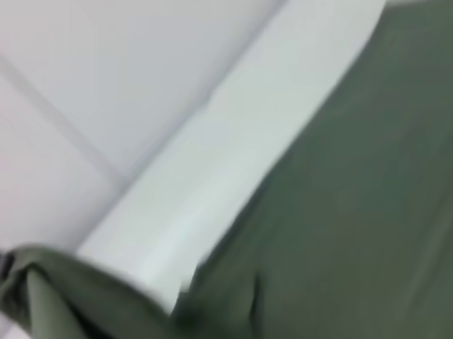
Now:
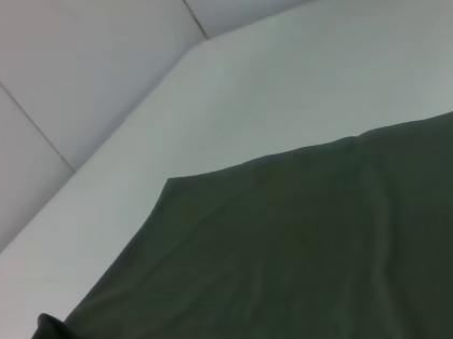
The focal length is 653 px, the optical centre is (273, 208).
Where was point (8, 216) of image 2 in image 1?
[221, 64]
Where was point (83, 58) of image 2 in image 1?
out of view
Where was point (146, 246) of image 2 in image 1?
[357, 90]
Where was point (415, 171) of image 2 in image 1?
out of view
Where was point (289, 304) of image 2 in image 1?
out of view
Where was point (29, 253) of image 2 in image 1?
[244, 97]
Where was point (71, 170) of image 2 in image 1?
[276, 19]
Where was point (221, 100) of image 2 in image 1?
out of view
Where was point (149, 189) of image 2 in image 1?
[357, 35]
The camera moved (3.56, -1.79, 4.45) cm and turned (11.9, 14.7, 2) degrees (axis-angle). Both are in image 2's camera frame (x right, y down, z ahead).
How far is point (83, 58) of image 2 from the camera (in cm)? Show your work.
Match in image 1: out of view, so can't triangulate
Depth ≈ 103.4 cm
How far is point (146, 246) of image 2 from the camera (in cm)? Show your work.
Match in image 1: (357, 90)
Lens distortion: small
With the camera's turn undone = (357, 90) rotated by (-11.9, -14.7, -2) degrees = (186, 228)
Shift in x = 186 − 146 = 40 px
Pixels from centre = 186 − 273 = -87 px
Depth = (focal length × move right − pixels from centre × move ahead) ÷ shift = (653 × 3.56 − (-87) × 4.45) ÷ 40 = (2324.68 − (-387.15)) ÷ 40 = 2711.83 ÷ 40 = 67.8 cm
